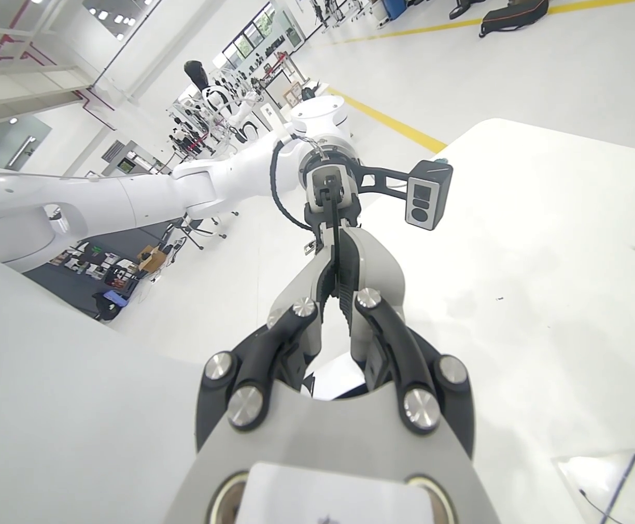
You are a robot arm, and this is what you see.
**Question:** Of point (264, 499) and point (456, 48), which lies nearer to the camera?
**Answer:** Point (264, 499)

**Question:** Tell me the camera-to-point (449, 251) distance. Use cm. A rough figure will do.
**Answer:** Around 52cm

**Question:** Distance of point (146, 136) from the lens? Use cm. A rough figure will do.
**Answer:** Around 612cm

